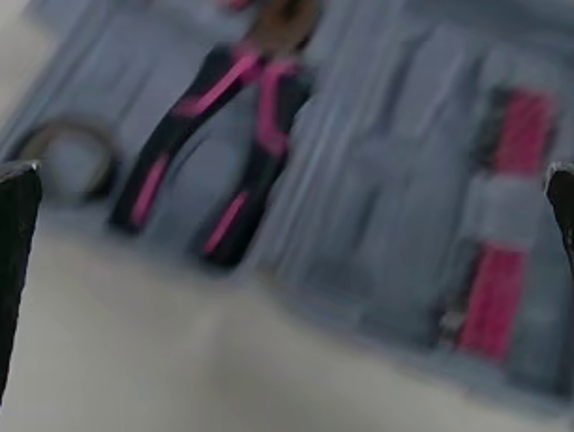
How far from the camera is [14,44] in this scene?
0.344 metres

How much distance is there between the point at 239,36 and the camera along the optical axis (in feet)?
1.119

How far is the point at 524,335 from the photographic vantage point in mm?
294

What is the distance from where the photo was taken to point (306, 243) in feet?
0.969

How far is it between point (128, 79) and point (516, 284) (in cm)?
18.5

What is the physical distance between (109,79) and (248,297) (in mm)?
118

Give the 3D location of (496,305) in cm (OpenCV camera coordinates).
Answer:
(7.8, 3.3, 29.1)

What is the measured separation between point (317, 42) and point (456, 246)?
11.2cm

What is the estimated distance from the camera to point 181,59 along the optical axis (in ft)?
1.097

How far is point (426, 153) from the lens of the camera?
0.323 m

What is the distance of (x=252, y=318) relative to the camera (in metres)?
0.294

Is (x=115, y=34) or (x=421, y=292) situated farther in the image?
(x=115, y=34)

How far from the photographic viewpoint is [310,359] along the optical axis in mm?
289

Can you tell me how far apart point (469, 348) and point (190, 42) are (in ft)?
0.586

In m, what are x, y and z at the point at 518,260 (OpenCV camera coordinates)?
(0.089, 0.016, 0.298)

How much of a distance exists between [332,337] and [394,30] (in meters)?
0.147

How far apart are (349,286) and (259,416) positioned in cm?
5.9

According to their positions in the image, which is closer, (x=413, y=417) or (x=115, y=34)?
(x=413, y=417)

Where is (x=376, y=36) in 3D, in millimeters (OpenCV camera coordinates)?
(41, -83, 341)

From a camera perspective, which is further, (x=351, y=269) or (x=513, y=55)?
(x=513, y=55)

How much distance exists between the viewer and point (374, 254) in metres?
0.302
